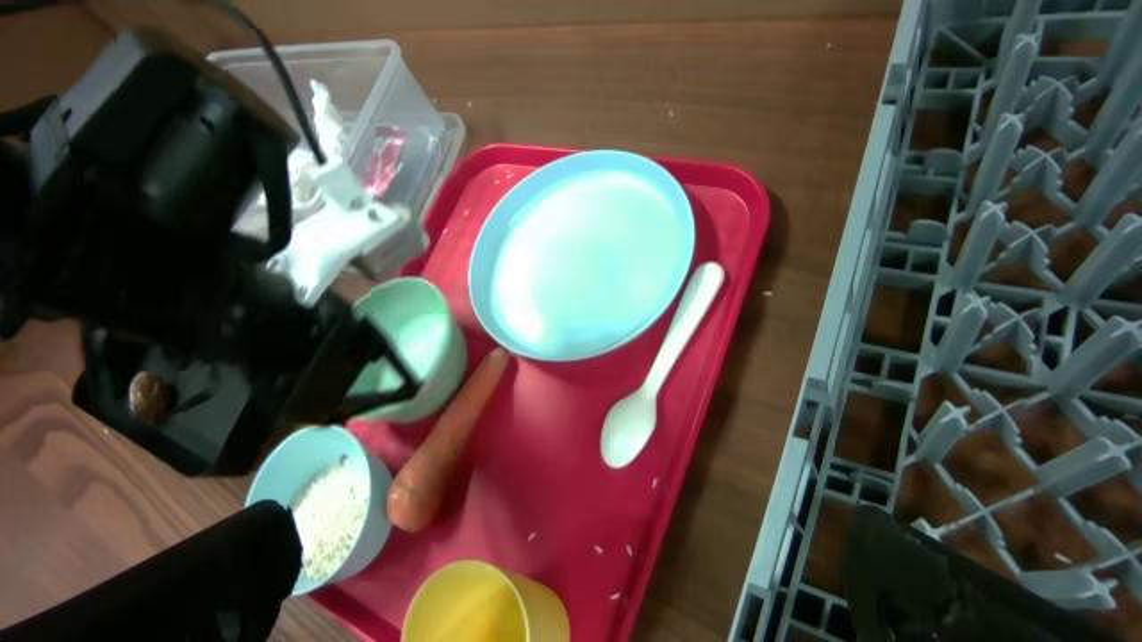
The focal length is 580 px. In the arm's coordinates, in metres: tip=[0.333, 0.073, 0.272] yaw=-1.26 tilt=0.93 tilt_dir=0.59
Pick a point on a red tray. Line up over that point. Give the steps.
Red tray: pixel (537, 487)
Where the gripper would land: (734, 580)
Offset right in the image ≈ -0.125 m
Offset up in the image ≈ 0.059 m
Image right, in the arm's axes = (cos(yaw), sin(yaw)) = (cos(-1.26), sin(-1.26)) = (0.306, -0.952)
Image up, in the arm's axes = (-sin(yaw), cos(yaw)) = (0.952, 0.306)
Move = offset right · image right + offset up · image up = -0.125 · (0.306, -0.952) + 0.059 · (0.952, 0.306) = (0.018, 0.137) m
New position = tip + move = (0.333, 0.073) + (0.018, 0.137) = (0.351, 0.210) m
Length of the move = √(0.018² + 0.137²) = 0.138 m
Lined up before moving (within 0.02 m)? 0.138 ≥ 0.02, so no
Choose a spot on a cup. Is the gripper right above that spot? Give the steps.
Cup: pixel (477, 603)
Where the gripper would land: (734, 580)
Offset right in the image ≈ -0.144 m
Offset up in the image ≈ -0.014 m
Image right, in the arm's axes = (cos(yaw), sin(yaw)) = (cos(-1.26), sin(-1.26)) = (0.306, -0.952)
Image up, in the arm's axes = (-sin(yaw), cos(yaw)) = (0.952, 0.306)
Move = offset right · image right + offset up · image up = -0.144 · (0.306, -0.952) + (-0.014) · (0.952, 0.306) = (-0.057, 0.133) m
New position = tip + move = (0.333, 0.073) + (-0.057, 0.133) = (0.276, 0.206) m
Length of the move = √((-0.057)² + 0.133²) = 0.145 m
Lined up (within 0.02 m)? 0.145 ≥ 0.02, so no
